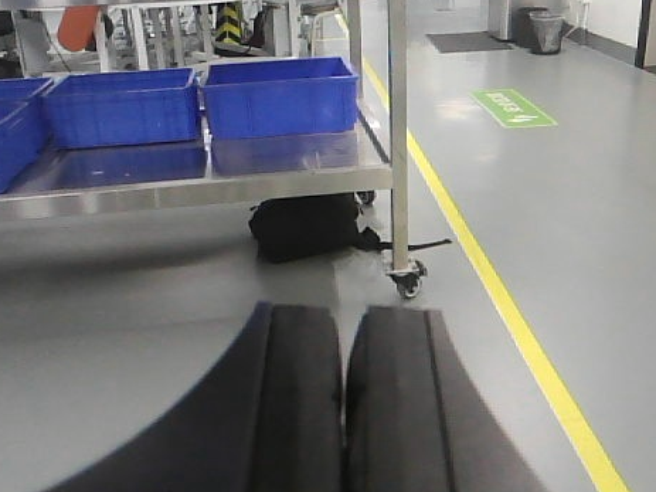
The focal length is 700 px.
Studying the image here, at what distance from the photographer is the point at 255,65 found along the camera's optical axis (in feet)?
7.445

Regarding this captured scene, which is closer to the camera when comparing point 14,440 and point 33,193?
point 14,440

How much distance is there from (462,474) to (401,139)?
1695 millimetres

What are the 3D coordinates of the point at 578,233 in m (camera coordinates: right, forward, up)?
(0.806, 2.248, 0.042)

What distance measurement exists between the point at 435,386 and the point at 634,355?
1.735m

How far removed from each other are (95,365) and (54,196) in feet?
1.362

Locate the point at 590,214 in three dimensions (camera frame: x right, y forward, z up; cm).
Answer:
(89.0, 237.1, 10.7)

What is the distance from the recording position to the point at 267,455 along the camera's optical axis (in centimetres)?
7.8

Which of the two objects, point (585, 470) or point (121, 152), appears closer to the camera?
point (585, 470)

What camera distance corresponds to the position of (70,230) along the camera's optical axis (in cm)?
238.9

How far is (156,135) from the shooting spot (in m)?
2.041

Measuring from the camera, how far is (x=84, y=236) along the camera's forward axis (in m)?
2.337

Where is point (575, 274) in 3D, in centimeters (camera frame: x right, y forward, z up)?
(71.2, 201.6, -8.0)

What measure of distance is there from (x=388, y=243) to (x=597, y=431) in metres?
0.892

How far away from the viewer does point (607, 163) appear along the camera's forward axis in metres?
2.811

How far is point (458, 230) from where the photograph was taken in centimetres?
229.5

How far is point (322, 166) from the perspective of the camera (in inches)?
70.25

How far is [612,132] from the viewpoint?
3.172 m

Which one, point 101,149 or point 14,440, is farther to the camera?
point 101,149

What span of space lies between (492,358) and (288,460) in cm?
165.1

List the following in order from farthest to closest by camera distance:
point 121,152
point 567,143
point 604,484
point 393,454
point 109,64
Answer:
point 109,64
point 567,143
point 121,152
point 604,484
point 393,454

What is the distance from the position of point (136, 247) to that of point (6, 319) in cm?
48.4

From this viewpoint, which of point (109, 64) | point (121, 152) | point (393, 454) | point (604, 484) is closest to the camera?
point (393, 454)
